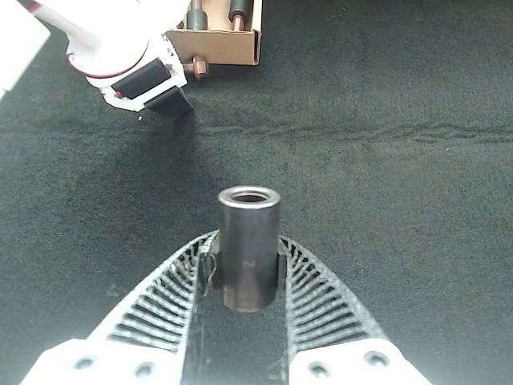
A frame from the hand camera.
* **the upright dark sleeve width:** 0.019 metres
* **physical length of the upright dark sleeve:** 0.042 metres
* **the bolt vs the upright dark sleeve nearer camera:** The upright dark sleeve
